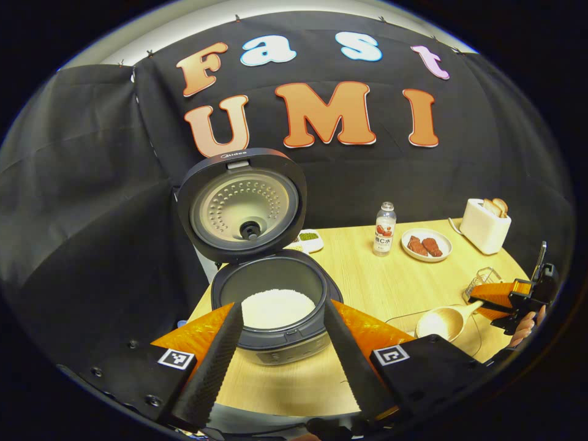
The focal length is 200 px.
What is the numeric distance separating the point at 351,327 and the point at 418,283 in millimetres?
486

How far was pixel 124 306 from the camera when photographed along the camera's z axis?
1.579 feet

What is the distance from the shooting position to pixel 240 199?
0.322 m

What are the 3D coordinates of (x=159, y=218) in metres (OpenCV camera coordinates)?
(-0.645, -0.014, 0.785)

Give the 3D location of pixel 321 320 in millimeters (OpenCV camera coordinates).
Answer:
(43, 163, 248)

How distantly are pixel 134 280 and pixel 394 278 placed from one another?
955 millimetres

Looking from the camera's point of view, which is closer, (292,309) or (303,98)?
(292,309)

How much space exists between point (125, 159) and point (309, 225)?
0.888m

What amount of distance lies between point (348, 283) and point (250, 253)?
292 mm

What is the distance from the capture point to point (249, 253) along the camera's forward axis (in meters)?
0.380

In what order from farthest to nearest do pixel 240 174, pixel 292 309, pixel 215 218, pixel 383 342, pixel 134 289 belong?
pixel 134 289 → pixel 292 309 → pixel 215 218 → pixel 240 174 → pixel 383 342

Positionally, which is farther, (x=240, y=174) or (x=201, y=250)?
(x=201, y=250)

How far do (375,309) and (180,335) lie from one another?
442 mm

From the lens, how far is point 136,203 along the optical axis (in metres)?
0.631

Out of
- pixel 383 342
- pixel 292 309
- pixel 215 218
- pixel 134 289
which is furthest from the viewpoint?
pixel 134 289

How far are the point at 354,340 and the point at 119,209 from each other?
2.759 feet

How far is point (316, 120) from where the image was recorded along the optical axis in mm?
628

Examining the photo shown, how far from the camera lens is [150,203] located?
28.25 inches

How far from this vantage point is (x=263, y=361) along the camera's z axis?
0.243m

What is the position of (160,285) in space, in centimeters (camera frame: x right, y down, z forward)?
(-64.5, 36.5, 74.8)

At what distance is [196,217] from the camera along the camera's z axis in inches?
11.83

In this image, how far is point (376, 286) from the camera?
472 millimetres
